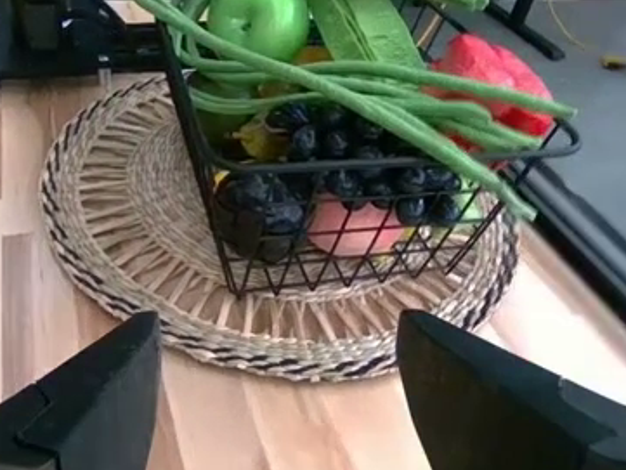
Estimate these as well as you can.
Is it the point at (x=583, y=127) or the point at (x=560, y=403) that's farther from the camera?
the point at (x=583, y=127)

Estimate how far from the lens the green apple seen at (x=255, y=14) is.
42.0 cm

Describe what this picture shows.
A black wire basket of fruit and vegetables, which may be artificial, sits on a round woven mat on a wooden table, with two dark gripper fingers in front.

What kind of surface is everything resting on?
A light wooden tabletop.

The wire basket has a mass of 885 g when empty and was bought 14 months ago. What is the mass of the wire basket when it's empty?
The empty wire basket has a mass of 885 g.

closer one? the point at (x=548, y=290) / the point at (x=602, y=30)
the point at (x=548, y=290)

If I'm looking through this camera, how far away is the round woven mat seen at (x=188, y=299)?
35.7 cm

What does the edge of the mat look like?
The mat has a braided rim with dark strands woven through the pale fibre.

